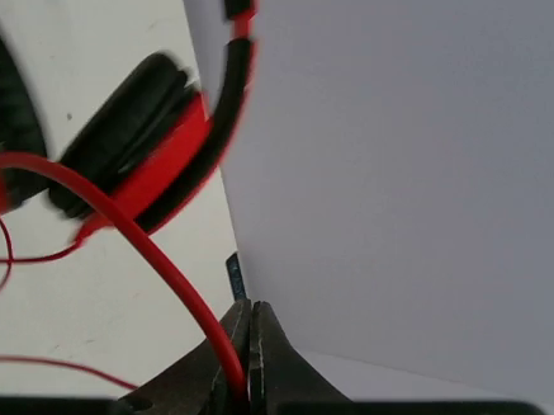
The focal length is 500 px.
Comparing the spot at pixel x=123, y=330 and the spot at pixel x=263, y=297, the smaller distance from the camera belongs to the spot at pixel x=123, y=330.
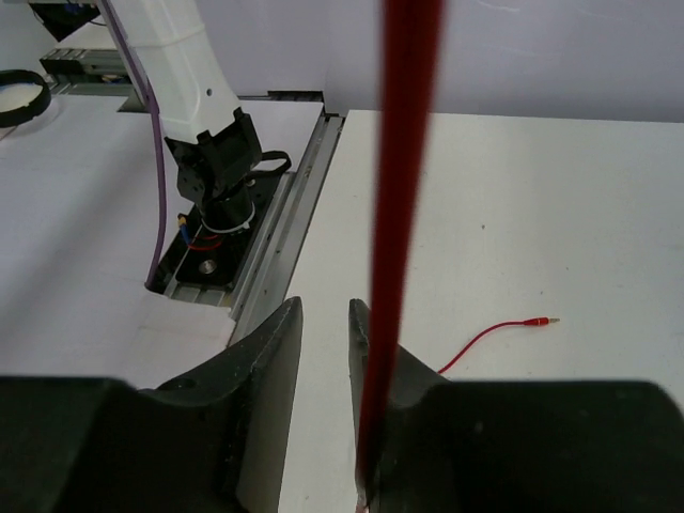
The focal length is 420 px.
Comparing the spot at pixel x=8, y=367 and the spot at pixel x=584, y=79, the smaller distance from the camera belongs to the spot at pixel x=8, y=367.
